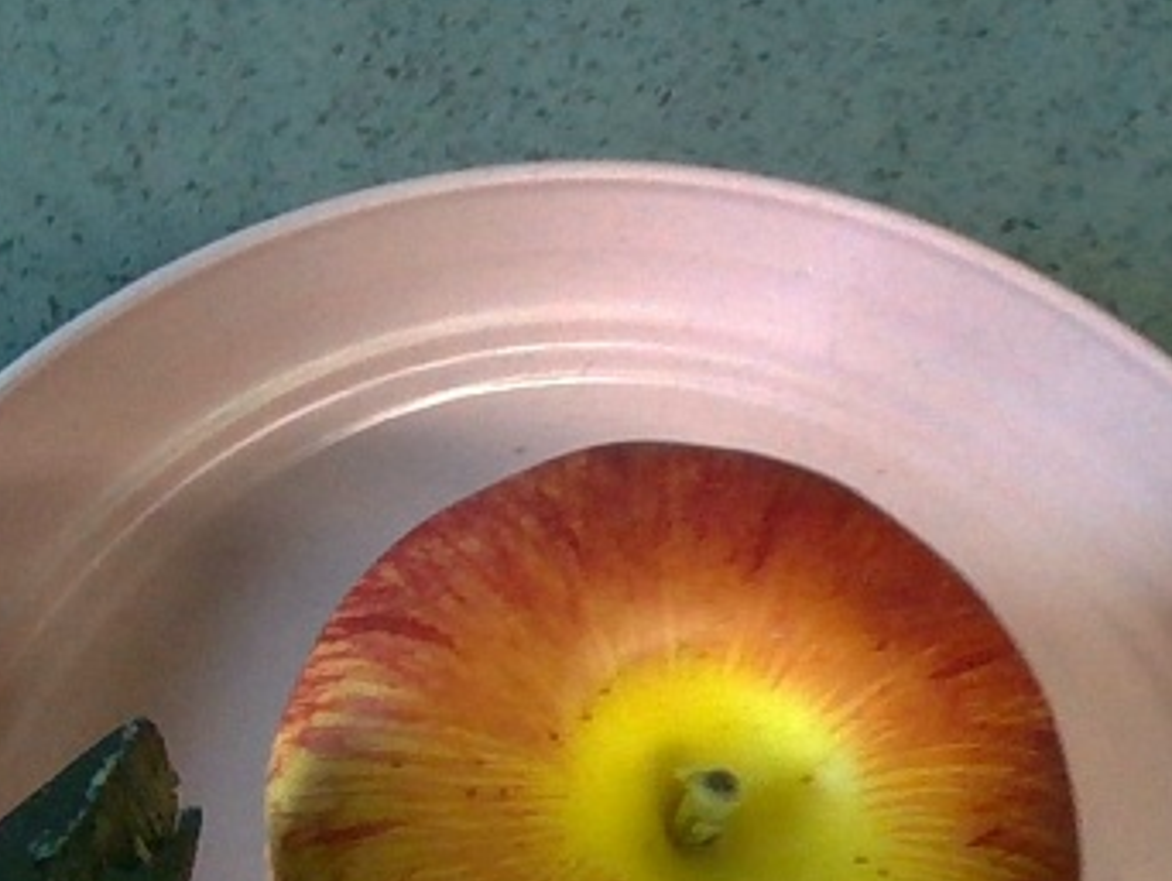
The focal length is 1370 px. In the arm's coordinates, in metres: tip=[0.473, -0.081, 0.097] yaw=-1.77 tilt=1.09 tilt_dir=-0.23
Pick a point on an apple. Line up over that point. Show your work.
Apple: at (676, 841)
Where the gripper would land: (715, 754)
Offset right in the image: about -0.003 m
Offset up in the image: about -0.006 m
Image right, in the arm's axes = (cos(yaw), sin(yaw)) = (cos(-1.77), sin(-1.77)) = (-0.198, -0.980)
Image up, in the arm's axes = (-sin(yaw), cos(yaw)) = (0.980, -0.198)
Move = offset right * image right + offset up * image up = -0.003 * (-0.198, -0.980) + (-0.006) * (0.980, -0.198) = (-0.005, 0.004) m
New position = tip + move = (0.473, -0.081) + (-0.005, 0.004) = (0.468, -0.077) m
Distance to move = sqrt((-0.005)^2 + 0.004^2) = 0.006 m
Already lined up (within 0.02 m)? 0.006 < 0.02, so yes
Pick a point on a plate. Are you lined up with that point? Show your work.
Plate: at (364, 347)
Where the gripper would land: (715, 754)
Offset right in the image: about -0.037 m
Offset up in the image: about 0.070 m
Image right, in the arm's axes = (cos(yaw), sin(yaw)) = (cos(-1.77), sin(-1.77)) = (-0.198, -0.980)
Image up, in the arm's axes = (-sin(yaw), cos(yaw)) = (0.980, -0.198)
Move = offset right * image right + offset up * image up = -0.037 * (-0.198, -0.980) + 0.070 * (0.980, -0.198) = (0.076, 0.022) m
New position = tip + move = (0.473, -0.081) + (0.076, 0.022) = (0.549, -0.059) m
Distance to move = sqrt(0.076^2 + 0.022^2) = 0.079 m
Lined up (within 0.02 m)? 0.079 >= 0.02, so no
